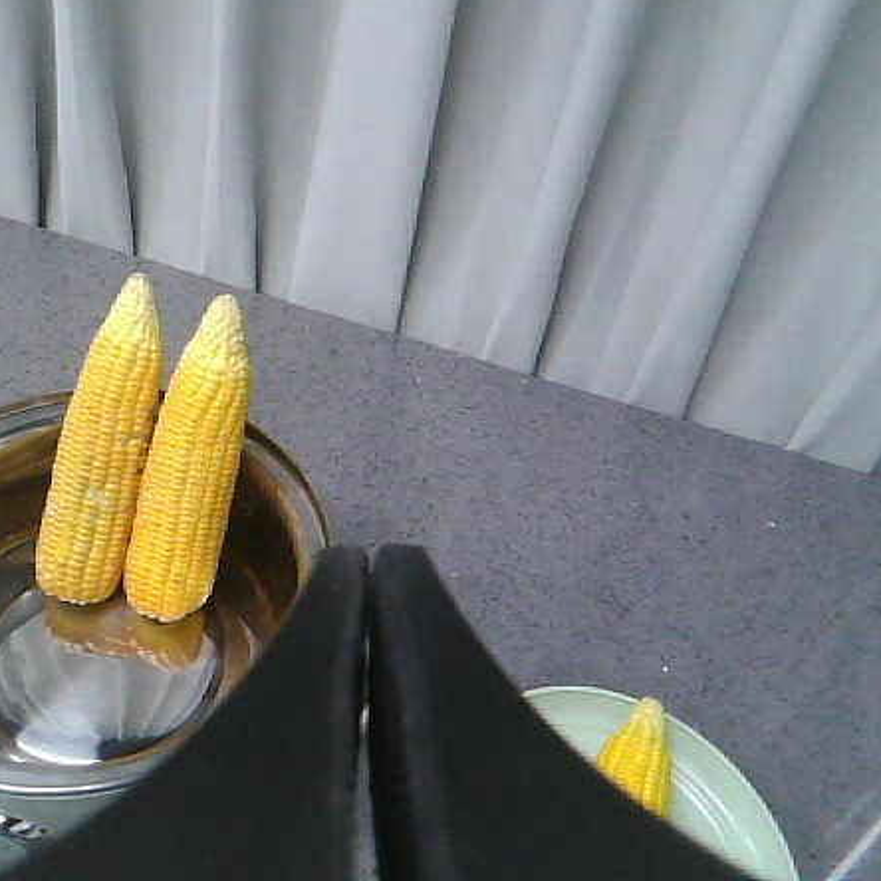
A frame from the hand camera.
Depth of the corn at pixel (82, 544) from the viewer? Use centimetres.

52.1

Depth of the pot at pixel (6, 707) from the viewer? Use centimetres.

50.1

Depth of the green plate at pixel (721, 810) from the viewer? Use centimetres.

53.3

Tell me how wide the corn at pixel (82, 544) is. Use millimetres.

44

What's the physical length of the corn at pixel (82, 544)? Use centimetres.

17.9

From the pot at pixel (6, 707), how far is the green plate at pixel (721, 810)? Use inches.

14.9

